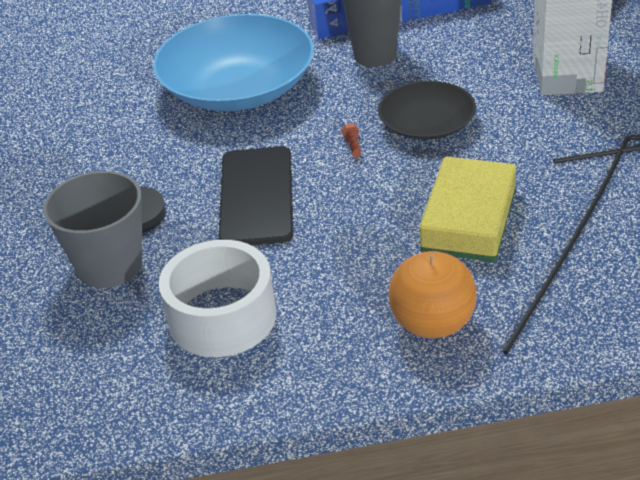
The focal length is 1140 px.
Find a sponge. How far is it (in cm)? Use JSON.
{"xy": [468, 209], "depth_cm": 101.6}
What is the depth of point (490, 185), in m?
1.039
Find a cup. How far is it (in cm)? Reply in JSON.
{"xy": [95, 209], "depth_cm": 104.5}
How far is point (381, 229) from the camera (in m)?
1.054
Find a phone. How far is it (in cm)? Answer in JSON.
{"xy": [256, 196], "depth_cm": 109.3}
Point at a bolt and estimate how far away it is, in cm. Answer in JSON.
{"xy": [352, 139], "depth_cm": 114.4}
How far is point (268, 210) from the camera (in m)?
1.076
